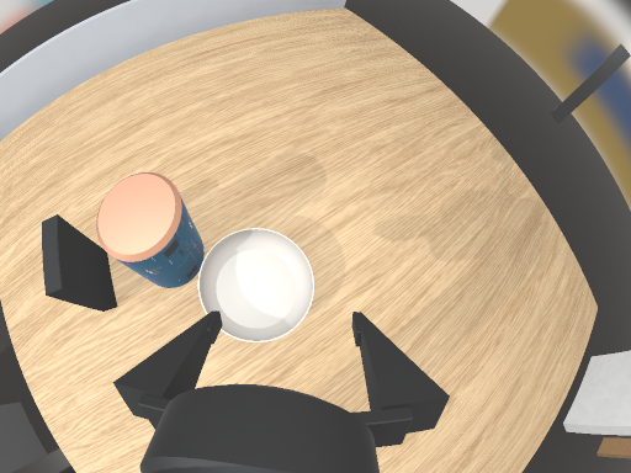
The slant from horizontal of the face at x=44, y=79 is 90°.
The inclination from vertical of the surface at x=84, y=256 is 0°.
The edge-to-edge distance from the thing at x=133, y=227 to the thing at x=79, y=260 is 4.2 centimeters.
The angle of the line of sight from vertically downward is 24°.
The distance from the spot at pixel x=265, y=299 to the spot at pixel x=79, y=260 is 18.8 centimeters.
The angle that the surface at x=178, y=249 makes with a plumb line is 0°.
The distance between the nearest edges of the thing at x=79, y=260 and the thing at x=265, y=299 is 10.2 centimeters.
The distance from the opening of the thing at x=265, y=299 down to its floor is 2.6 centimeters.
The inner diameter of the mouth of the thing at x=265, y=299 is 10.7 centimeters.
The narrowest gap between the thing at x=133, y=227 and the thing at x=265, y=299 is 0.7 centimeters.
